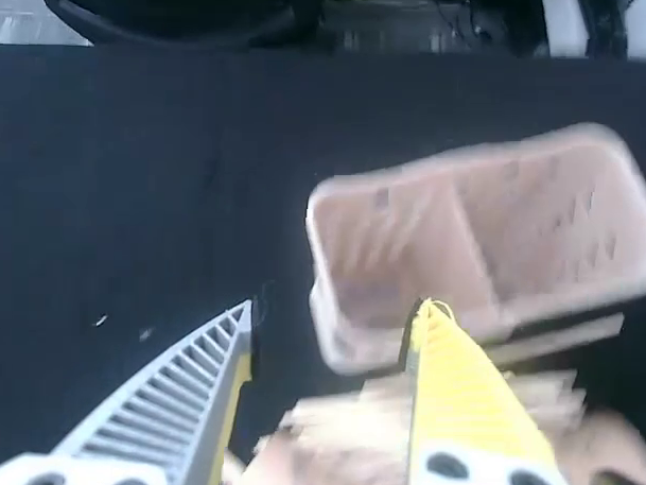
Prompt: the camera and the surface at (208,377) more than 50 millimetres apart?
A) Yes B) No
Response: A

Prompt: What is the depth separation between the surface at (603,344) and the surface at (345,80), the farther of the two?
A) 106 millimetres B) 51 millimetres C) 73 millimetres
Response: C

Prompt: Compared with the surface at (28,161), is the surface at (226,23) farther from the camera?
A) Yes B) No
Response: A

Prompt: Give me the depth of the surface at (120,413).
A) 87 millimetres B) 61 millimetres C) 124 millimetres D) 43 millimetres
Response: A

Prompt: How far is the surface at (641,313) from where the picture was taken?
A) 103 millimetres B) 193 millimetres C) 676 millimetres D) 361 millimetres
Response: D

